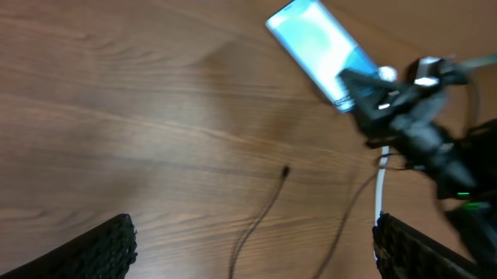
**Question:** Horizontal alignment with the phone near [320, 45] requires moving which way, left or right?
A) left
B) right
**Answer:** B

**Question:** quick one: wrist camera frame, up or down for the fingers to point at the phone near [320, 45]
A) down
B) up
**Answer:** B

**Question:** Report the distance the phone near [320, 45] lies ahead of the fingertips along the gripper's heading.
A) 8.7 centimetres
B) 26.7 centimetres
C) 5.0 centimetres
D) 15.3 centimetres
**Answer:** B

